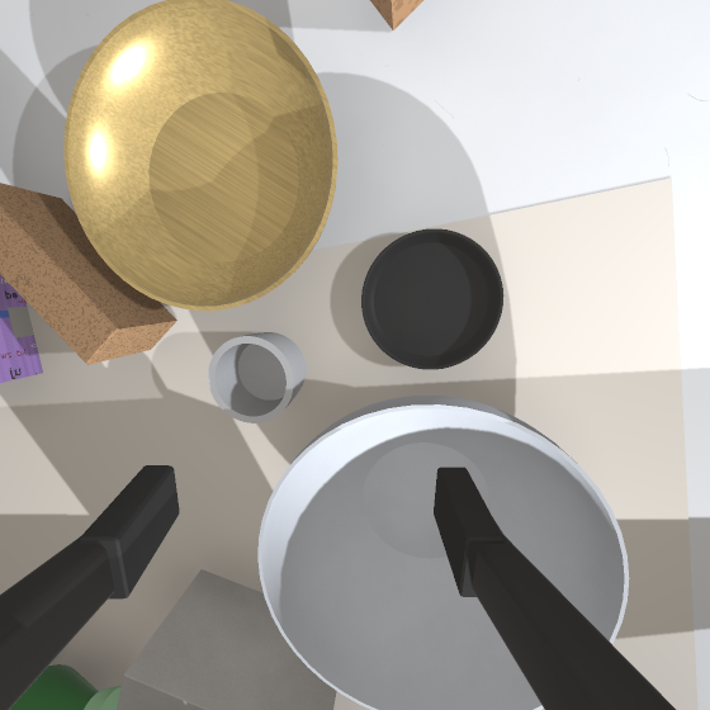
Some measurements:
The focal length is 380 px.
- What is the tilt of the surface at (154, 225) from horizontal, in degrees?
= 34
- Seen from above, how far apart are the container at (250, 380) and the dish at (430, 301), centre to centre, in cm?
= 9.0
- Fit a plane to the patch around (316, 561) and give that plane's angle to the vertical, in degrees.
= 39
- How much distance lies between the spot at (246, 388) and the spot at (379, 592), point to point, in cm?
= 12.8
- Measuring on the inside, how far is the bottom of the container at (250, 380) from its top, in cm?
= 2.3
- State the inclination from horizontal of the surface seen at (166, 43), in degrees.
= 51
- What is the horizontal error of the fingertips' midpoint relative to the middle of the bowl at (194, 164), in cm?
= 12.5
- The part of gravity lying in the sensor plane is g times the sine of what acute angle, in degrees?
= 13
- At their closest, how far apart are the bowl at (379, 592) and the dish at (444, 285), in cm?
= 1.8
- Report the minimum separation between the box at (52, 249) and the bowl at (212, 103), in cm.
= 1.1
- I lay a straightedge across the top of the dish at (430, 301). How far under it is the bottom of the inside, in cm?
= 0.8
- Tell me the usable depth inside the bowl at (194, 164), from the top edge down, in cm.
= 2.4
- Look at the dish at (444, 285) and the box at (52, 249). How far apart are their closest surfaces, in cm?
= 10.2
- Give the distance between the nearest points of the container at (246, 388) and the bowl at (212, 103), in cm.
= 1.4
